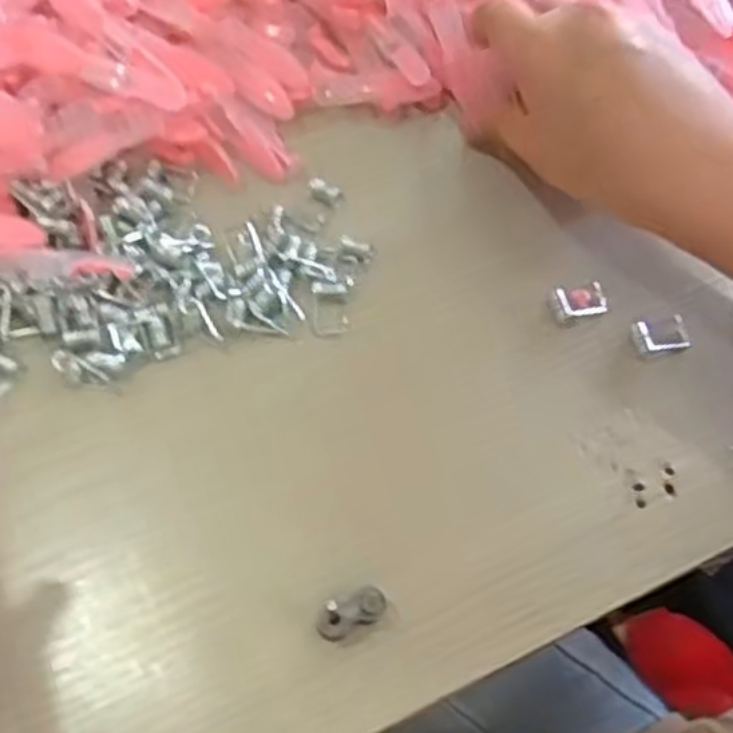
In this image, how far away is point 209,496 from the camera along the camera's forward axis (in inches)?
14.01

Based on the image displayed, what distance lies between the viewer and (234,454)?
361 millimetres

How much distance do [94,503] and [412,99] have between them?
0.22 metres

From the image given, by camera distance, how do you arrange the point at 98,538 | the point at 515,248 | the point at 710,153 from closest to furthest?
the point at 710,153
the point at 98,538
the point at 515,248

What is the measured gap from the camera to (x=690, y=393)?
355 millimetres

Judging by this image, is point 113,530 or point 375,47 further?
point 375,47

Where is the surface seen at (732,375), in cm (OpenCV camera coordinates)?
(14.4, 0.3, 35.8)

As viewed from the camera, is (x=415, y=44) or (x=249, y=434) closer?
(x=249, y=434)

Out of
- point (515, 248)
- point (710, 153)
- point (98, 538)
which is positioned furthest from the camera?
point (515, 248)

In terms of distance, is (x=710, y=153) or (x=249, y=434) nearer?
(x=710, y=153)

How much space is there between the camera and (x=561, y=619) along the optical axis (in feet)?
1.05

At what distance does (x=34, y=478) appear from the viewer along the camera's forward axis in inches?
14.02

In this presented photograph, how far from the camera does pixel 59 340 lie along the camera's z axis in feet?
1.23

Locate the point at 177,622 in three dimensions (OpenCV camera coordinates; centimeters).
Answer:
(-6.6, 9.0, 33.6)

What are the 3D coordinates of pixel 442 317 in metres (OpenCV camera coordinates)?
(0.031, -0.020, 0.372)

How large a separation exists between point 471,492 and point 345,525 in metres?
0.05

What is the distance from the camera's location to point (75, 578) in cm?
34.4

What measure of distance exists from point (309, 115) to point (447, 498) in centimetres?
18.8

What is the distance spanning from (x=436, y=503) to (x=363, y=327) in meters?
0.08

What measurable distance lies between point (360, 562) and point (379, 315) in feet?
0.32

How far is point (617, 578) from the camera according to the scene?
324mm

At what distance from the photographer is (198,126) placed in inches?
15.72

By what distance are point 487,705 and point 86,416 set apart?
7.91 inches
